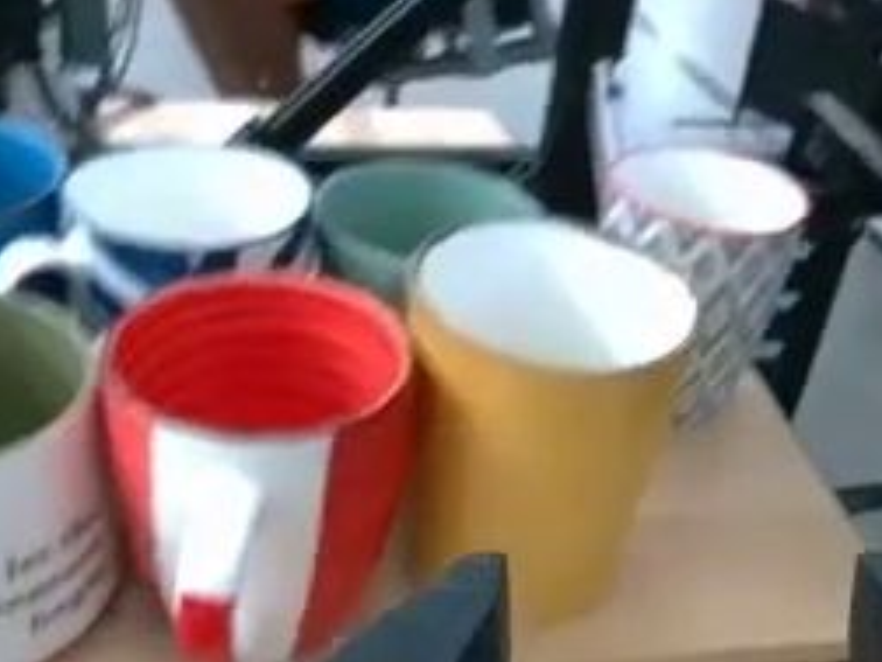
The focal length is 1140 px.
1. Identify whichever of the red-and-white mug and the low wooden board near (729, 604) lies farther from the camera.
the low wooden board
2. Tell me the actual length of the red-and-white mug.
11.9 centimetres
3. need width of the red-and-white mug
8.3 centimetres
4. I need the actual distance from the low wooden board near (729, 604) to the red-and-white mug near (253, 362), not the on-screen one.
19.7 centimetres
